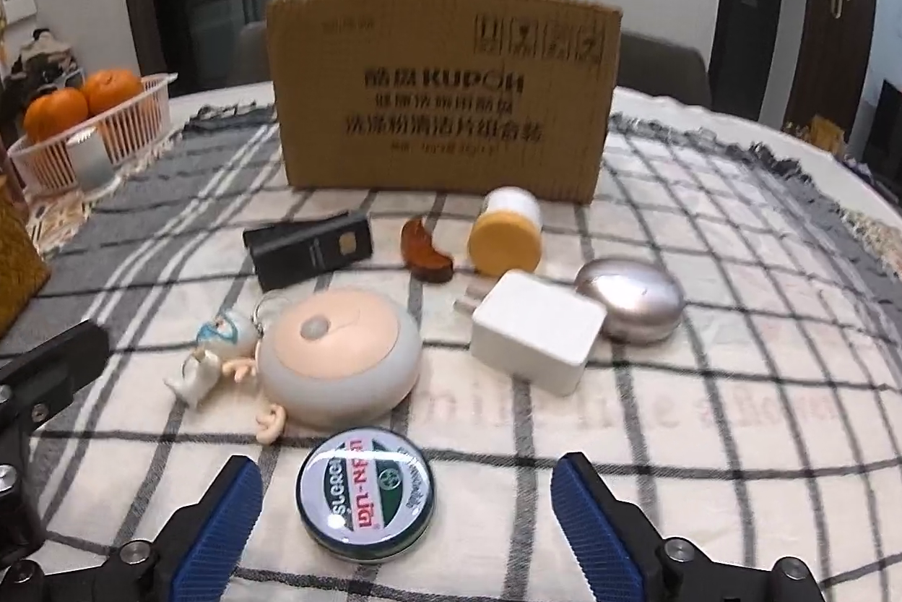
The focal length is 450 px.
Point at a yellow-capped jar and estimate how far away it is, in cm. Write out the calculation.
Position in the image: (505, 232)
Opposite edges: (469, 233), (541, 231)
Span in pixels = sqrt((541 - 469)^2 + (233 - 231)^2) = 72 px
Physical span ≈ 3.8 cm
Depth = focal length * physical span / span in pixels = 450 * 3.8 / 72 = 23.8 cm
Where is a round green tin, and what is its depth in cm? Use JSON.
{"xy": [367, 494], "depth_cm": 14.2}
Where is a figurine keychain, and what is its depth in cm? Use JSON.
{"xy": [214, 350], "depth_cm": 18.9}
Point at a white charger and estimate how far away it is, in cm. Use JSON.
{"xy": [537, 330], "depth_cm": 18.6}
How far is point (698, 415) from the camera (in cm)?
17.6
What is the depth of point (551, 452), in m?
0.17
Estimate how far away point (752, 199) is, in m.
0.34
